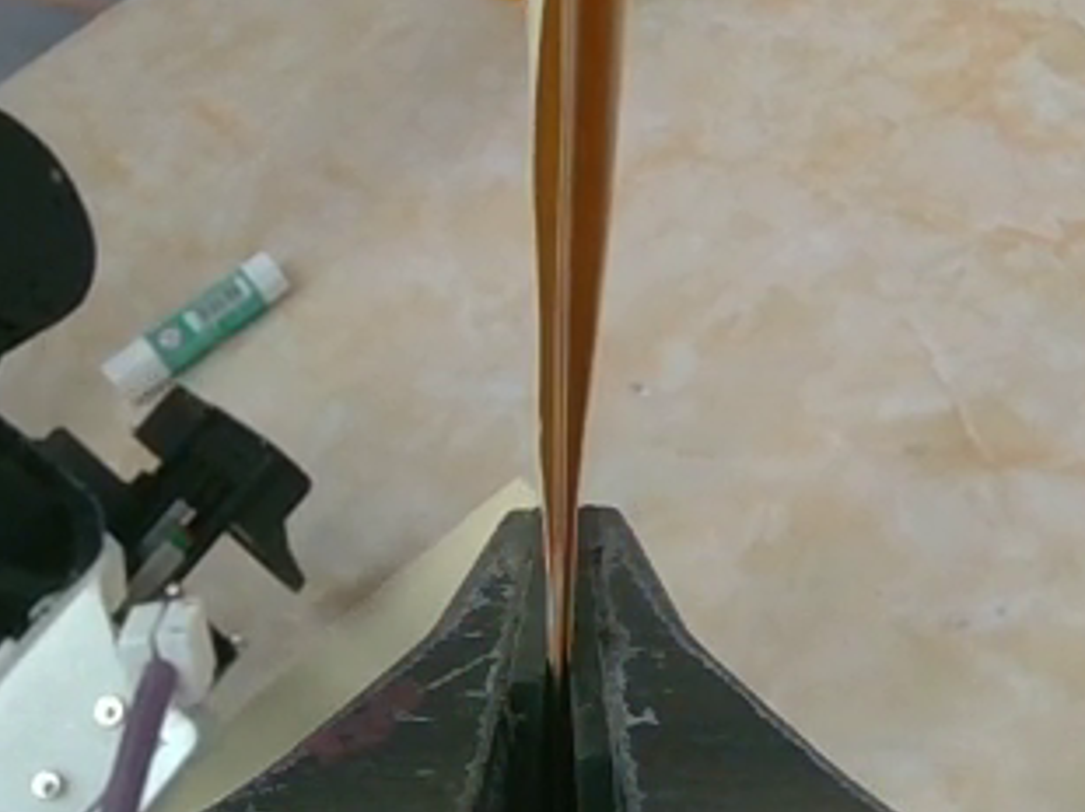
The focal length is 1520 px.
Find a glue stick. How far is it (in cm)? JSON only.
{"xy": [201, 323], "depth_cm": 61.1}
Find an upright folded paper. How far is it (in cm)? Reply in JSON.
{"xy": [582, 8], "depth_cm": 11.7}
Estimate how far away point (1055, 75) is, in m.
0.60
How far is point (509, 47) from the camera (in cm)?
70.8
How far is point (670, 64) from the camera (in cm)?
66.4
